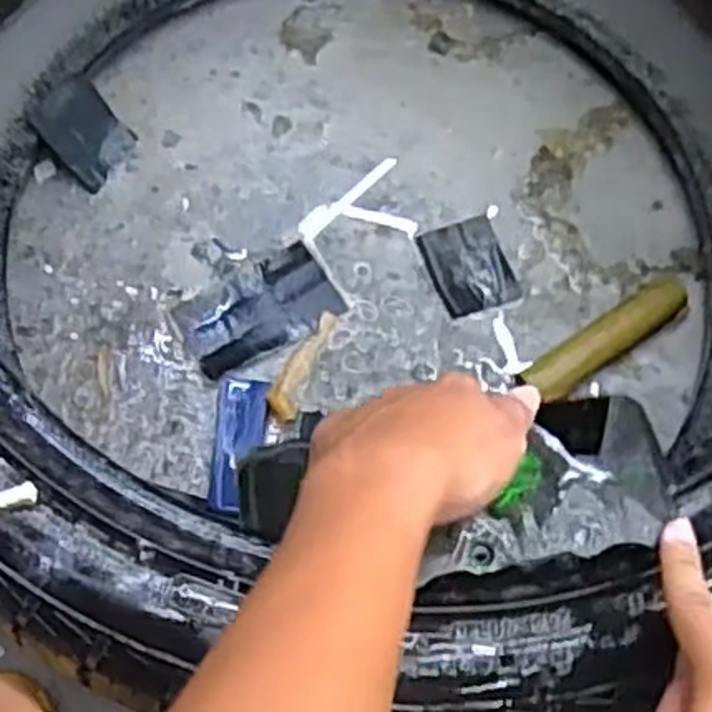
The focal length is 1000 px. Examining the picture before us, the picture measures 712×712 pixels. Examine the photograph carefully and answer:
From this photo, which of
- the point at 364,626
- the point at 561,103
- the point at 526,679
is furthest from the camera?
the point at 561,103

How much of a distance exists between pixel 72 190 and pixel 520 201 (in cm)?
34.4

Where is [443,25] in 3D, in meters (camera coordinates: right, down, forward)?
(0.068, -0.261, 0.854)

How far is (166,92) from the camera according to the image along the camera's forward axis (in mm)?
815

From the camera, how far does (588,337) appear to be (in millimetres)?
738

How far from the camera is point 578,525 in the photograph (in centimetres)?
42.2

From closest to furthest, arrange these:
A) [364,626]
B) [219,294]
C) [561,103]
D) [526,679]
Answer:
[364,626]
[526,679]
[219,294]
[561,103]

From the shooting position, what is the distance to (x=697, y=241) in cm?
79.0

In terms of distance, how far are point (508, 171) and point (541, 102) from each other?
0.072m

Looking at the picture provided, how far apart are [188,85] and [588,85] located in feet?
1.047

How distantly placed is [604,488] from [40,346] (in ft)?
1.475

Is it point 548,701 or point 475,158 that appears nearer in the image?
point 548,701

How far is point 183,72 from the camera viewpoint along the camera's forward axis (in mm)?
822

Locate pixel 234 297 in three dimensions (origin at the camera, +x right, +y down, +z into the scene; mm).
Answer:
(-91, -41, 749)

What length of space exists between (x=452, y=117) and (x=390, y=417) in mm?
488

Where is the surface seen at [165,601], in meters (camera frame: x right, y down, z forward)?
(-0.082, 0.106, 0.414)

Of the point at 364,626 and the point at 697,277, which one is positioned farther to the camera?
the point at 697,277

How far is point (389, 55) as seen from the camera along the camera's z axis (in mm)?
844

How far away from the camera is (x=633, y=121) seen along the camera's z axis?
838 mm

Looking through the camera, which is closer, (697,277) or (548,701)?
(548,701)

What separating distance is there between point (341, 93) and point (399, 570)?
23.09 inches

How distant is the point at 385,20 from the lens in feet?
2.793

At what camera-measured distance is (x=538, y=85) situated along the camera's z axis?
84.5 cm
